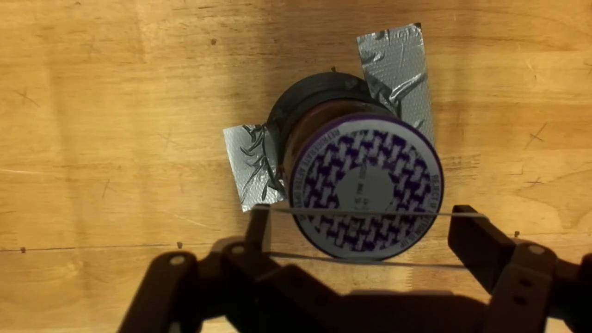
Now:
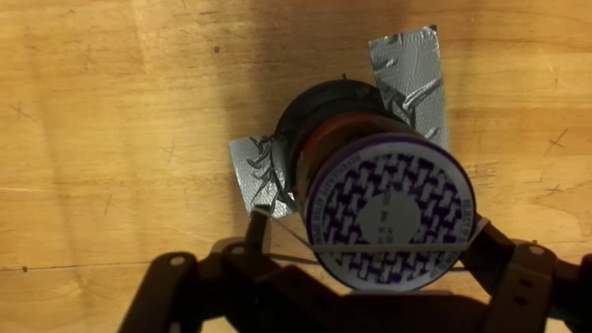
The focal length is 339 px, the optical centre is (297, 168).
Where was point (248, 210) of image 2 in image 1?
[241, 197]
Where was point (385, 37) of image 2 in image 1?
[373, 33]
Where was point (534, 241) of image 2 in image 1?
[518, 233]
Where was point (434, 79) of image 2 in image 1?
[419, 73]
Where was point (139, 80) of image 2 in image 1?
[139, 69]
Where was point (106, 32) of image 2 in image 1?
[109, 22]
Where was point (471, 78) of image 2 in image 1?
[454, 73]
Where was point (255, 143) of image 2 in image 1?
[249, 131]
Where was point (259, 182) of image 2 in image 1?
[251, 169]
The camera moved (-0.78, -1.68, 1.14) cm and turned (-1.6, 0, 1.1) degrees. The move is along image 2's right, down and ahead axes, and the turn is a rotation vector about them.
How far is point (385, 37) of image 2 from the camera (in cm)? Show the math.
In image 1: (373, 33)
Lens distortion: small
Corrected for the turn = (373, 33) rotated by (1.6, 0, -1.1) degrees = (371, 20)
Disparity in y = 20 - 37 = -17 px
Pixels from centre = 20 - 168 = -148 px
Depth = (focal length * move down - pixels from centre * move ahead) / disparity = (339 * (-1.68) - (-148) * 1.14) / (-17) = (-569.52 - (-168.72)) / (-17) = -400.8 / (-17) = 23.6 cm
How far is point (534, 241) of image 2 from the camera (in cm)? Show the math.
In image 1: (518, 233)
Lens distortion: small
Corrected for the turn = (518, 233) rotated by (1.6, 0, -1.1) degrees = (518, 219)
Disparity in y = 219 - 241 = -22 px
Pixels from centre = 219 - 168 = 51 px
Depth = (focal length * move down - pixels from centre * move ahead) / disparity = (339 * (-1.68) - 51 * 1.14) / (-22) = (-569.52 - 58.14) / (-22) = -627.66 / (-22) = 28.5 cm
